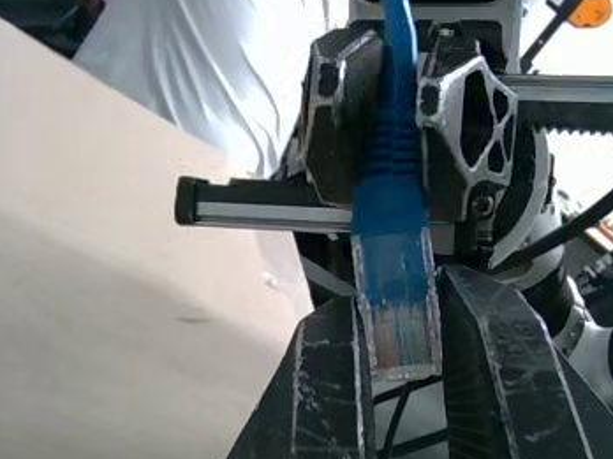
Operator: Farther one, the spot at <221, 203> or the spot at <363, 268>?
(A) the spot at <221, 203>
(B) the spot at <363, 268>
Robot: A
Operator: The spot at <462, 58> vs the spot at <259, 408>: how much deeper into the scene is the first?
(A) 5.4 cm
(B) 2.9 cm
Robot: B
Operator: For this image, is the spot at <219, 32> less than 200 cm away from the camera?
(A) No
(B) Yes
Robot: B
